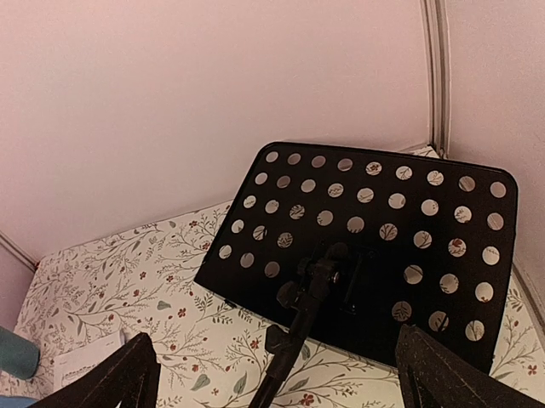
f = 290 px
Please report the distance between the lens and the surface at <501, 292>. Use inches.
9.1 in

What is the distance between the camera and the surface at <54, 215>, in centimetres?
59.6 cm

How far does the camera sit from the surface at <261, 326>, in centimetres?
37.6 cm

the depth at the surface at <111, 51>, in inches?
14.3 in

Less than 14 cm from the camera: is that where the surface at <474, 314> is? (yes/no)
No

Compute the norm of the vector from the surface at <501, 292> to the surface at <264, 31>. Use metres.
0.454 m

